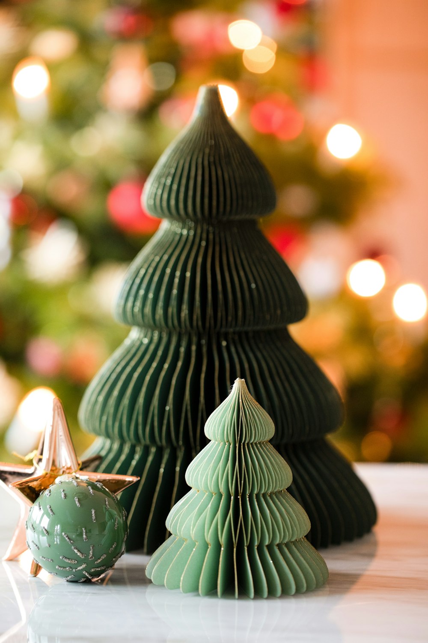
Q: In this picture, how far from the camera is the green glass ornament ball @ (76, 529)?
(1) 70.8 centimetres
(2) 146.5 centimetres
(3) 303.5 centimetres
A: 1
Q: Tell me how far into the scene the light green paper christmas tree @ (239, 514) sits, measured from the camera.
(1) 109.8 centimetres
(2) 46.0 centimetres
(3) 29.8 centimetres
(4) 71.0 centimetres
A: 4
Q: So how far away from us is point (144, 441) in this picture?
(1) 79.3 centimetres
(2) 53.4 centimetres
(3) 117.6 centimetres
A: 1
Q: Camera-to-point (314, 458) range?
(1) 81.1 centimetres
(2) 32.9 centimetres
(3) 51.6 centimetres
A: 1
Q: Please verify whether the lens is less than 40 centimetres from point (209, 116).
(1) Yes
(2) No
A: 2
